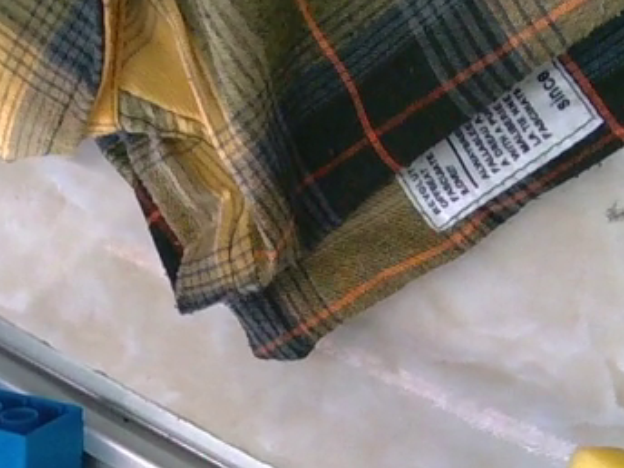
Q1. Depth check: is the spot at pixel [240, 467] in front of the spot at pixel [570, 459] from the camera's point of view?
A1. No

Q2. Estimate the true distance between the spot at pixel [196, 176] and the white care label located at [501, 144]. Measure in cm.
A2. 8.0 centimeters

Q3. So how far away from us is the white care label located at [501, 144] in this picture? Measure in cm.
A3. 18.3 centimeters

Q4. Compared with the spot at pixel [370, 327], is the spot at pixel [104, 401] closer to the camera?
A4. No

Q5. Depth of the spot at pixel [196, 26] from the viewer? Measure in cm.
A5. 17.2 centimeters

